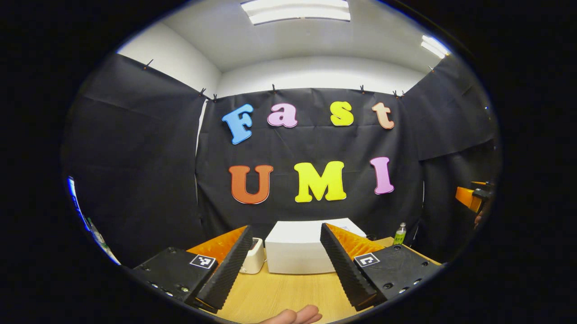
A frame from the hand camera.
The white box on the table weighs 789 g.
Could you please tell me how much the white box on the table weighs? 789 g
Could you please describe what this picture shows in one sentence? A fisheye view shows a gripper with black and orange jaws over a wooden surface with a white box on it, in front of black curtains decorated with colourful letters, with part of a hand at the bottom.
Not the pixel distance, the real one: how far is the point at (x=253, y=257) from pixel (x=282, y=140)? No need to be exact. 81 cm or so.
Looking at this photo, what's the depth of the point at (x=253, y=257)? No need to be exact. Maybe 45 cm.
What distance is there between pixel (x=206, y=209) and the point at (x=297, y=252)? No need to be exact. My estimate is 75 cm.
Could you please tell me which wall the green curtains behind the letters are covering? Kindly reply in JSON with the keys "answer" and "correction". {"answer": "the back wall, behind the letters", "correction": "the curtains are black, not green"}
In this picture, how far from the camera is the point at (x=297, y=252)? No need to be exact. Around 44 cm.
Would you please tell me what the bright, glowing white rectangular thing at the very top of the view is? A ceiling light
